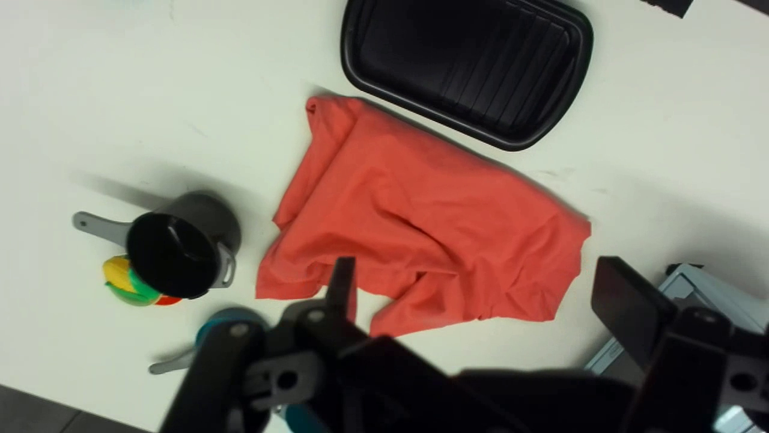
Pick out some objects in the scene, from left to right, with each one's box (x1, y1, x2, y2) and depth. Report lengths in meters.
1. black cooking pot: [73, 192, 241, 298], 0.600 m
2. red cloth: [256, 97, 591, 336], 0.561 m
3. black baking tray: [341, 0, 593, 151], 0.482 m

